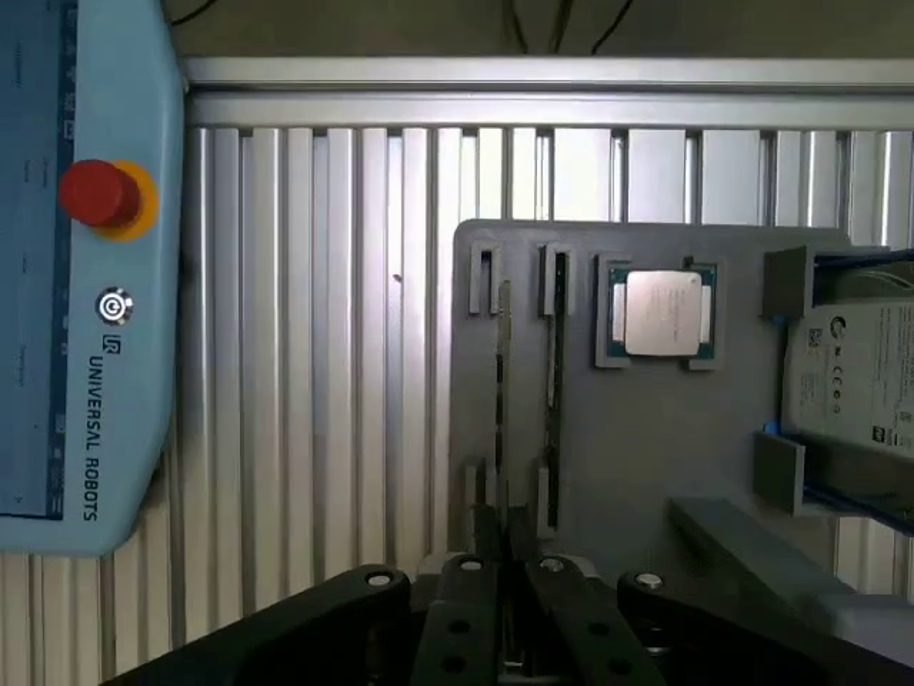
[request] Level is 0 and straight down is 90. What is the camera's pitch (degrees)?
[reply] roughly 88 deg
